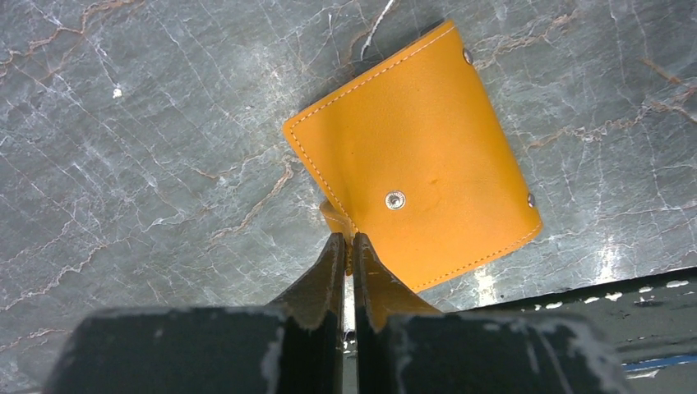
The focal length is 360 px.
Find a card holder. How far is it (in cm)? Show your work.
Location: (415, 159)
Endpoints: (348, 218), (499, 124)
Size in the image = sqrt((499 - 348)^2 + (218 - 124)^2) = 178 px
Real size ≈ 7.5 cm
Depth = focal length * real size / size in the image = 360 * 7.5 / 178 = 15.2 cm
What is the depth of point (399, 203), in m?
0.154
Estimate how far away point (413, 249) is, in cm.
16.4
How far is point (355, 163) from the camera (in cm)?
14.8
